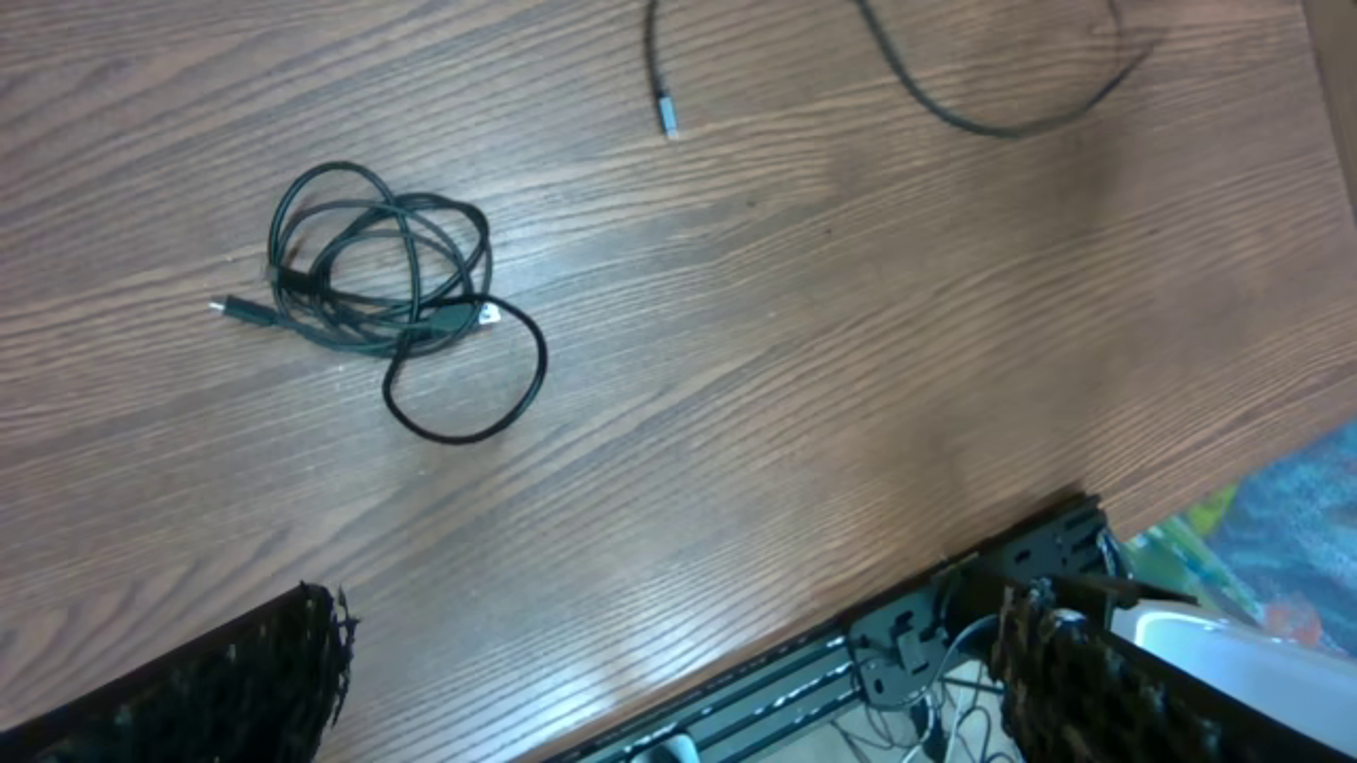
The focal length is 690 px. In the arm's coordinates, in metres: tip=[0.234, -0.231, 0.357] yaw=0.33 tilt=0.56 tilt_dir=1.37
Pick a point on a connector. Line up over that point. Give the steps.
Connector: pixel (238, 308)
Where the gripper would land: (505, 444)
Offset right in the picture ≈ -0.153 m
Offset up in the picture ≈ 0.082 m
Picture right, in the arm's axes = (cos(yaw), sin(yaw)) = (cos(0.33), sin(0.33)) = (0.946, 0.324)
Picture up, in the arm's axes = (-sin(yaw), cos(yaw)) = (-0.324, 0.946)
Move = offset right × picture right + offset up × picture up = -0.153 × (0.946, 0.324) + 0.082 × (-0.324, 0.946) = (-0.171, 0.028) m
New position = tip + move = (0.234, -0.231) + (-0.171, 0.028) = (0.063, -0.203) m
Distance to move = √((-0.171)² + 0.028²) = 0.173 m
Already lined up (within 0.02 m)? 0.173 ≥ 0.02, so no
